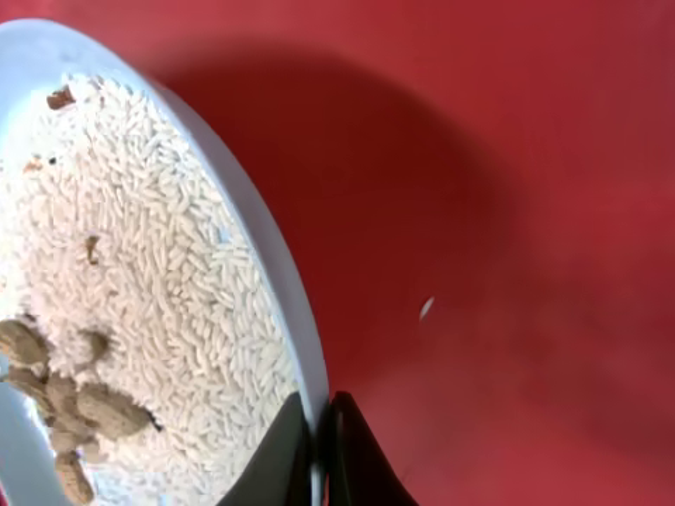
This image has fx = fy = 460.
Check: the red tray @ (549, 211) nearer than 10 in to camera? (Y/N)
Y
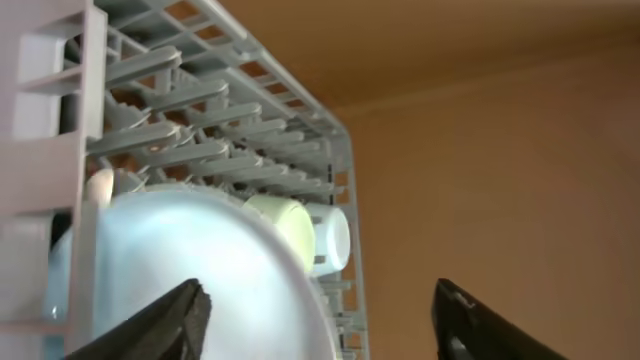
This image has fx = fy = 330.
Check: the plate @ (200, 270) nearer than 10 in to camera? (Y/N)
Y
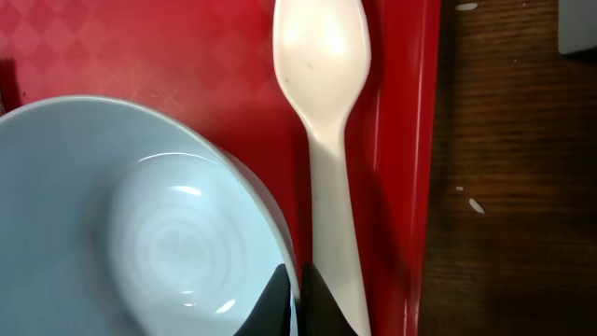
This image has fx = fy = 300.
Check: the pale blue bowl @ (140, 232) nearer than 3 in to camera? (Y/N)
N
